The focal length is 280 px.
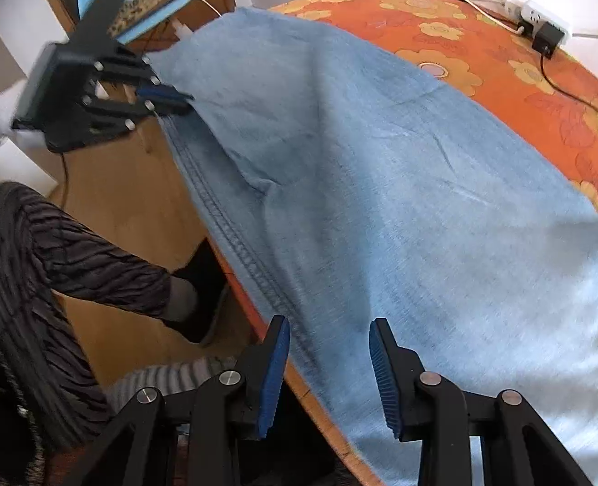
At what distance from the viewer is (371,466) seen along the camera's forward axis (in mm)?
120

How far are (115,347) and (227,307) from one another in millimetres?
368

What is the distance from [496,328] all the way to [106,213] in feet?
3.374

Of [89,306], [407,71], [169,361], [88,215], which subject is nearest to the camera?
[407,71]

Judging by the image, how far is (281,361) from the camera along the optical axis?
3.78 inches

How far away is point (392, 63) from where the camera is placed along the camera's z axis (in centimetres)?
24.6

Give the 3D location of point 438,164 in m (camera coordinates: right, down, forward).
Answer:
(0.101, -0.060, 0.185)

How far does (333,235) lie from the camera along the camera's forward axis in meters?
0.162

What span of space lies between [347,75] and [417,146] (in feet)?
0.344

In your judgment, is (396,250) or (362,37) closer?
(396,250)

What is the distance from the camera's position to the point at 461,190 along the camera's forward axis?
6.78 inches

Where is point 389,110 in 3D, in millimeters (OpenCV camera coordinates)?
(76, -116, 215)

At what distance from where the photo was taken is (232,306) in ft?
1.875

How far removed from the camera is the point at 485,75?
0.743ft

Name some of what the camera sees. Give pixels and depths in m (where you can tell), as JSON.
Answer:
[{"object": "leopard-print cloth", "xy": [147, 5]}, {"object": "floor", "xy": [134, 221], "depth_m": 0.737}, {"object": "white power strip", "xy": [535, 12]}, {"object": "black plug", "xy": [548, 40]}]

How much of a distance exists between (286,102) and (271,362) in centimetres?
22.6

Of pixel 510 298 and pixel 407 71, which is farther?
pixel 407 71

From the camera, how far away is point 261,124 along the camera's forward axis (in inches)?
9.03
